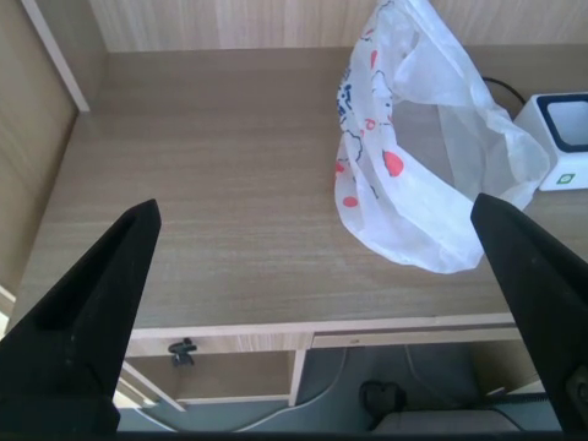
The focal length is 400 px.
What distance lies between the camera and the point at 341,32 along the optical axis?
0.637 meters

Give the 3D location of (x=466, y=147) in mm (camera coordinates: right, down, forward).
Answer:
(216, -92, 530)

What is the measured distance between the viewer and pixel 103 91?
58.0cm

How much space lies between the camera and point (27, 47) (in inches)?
17.62

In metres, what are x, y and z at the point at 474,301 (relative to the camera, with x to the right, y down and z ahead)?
(0.182, 0.083, 0.421)

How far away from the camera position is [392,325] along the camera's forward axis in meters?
0.416

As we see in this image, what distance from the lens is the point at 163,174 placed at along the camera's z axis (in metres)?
0.497

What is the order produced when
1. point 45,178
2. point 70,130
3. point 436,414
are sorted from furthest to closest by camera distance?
point 436,414
point 70,130
point 45,178

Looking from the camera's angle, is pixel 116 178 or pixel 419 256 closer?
pixel 419 256

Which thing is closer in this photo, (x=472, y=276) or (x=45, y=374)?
(x=45, y=374)

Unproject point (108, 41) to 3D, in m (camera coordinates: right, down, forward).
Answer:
(-0.284, -0.273, 0.613)

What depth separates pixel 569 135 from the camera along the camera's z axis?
486mm

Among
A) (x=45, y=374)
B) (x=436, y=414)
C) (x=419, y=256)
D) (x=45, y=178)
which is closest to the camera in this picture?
(x=45, y=374)

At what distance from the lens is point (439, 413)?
3.264 ft

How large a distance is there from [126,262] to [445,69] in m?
0.530

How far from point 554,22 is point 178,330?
71.5 centimetres

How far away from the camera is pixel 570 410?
8.6cm

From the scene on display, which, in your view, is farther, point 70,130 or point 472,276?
point 70,130

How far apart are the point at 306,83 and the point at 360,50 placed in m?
0.133

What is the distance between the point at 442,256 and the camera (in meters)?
0.401

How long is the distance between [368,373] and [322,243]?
0.705 metres

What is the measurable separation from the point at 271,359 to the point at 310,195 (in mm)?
578

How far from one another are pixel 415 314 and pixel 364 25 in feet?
1.472
